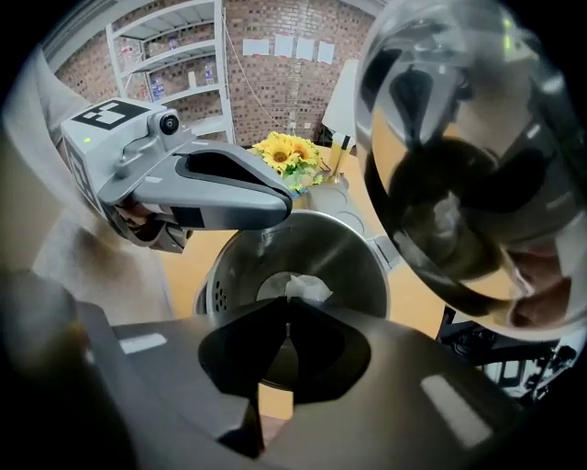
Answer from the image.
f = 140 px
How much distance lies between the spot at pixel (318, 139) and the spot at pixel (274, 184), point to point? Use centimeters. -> 258.0cm.
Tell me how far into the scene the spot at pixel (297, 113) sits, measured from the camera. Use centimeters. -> 172.1cm.
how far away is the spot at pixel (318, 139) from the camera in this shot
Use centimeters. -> 211.6cm.
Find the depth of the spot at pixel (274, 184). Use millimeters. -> 99mm.
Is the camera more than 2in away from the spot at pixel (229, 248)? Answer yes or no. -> Yes.
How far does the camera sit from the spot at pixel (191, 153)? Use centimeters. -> 9.8cm.
